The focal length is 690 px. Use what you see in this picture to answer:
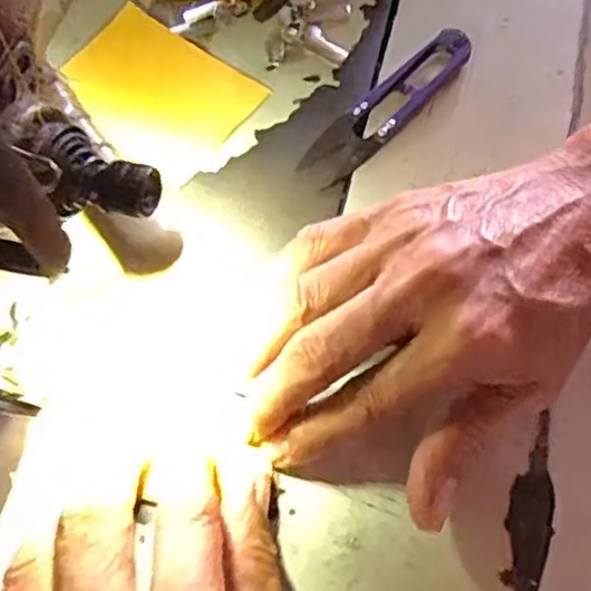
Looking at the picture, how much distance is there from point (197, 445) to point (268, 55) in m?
0.180

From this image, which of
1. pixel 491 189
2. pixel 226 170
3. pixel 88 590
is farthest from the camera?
pixel 226 170

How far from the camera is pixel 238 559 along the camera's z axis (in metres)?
0.230

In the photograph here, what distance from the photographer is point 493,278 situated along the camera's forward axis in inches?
8.44

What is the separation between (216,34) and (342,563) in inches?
9.48

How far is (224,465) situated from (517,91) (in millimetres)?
207

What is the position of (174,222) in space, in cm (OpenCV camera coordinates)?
(-5.0, -3.2, 30.0)

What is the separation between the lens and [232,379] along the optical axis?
27.6cm

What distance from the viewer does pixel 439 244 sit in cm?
21.9

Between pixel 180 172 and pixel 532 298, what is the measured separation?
0.166 meters

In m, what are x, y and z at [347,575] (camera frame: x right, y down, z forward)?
(0.019, 0.093, 0.247)

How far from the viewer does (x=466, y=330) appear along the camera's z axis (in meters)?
0.209

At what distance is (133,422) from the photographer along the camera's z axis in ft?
0.894

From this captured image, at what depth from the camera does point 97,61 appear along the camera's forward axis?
32.7 cm

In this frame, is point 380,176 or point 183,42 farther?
point 183,42

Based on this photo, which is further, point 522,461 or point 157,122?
point 157,122

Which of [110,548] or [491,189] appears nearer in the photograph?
[110,548]

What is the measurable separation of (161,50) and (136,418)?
0.561 ft

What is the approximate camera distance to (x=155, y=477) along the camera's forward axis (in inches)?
10.30

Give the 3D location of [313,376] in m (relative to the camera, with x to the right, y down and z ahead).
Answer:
(0.006, 0.025, 0.224)

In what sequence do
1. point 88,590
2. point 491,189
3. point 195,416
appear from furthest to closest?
point 195,416 > point 491,189 > point 88,590

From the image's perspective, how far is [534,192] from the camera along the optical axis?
0.767ft

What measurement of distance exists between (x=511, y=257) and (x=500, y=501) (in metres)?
0.089
